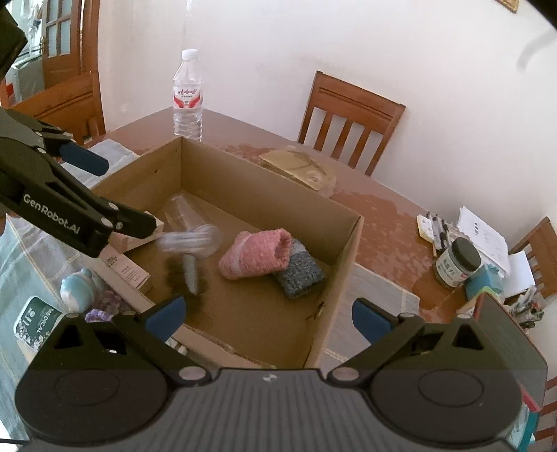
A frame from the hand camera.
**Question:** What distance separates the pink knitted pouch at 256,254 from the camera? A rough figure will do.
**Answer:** Approx. 289 millimeters.

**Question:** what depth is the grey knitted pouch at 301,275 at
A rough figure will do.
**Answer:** Approx. 319 millimeters.

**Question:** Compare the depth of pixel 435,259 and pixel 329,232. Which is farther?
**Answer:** Pixel 435,259.

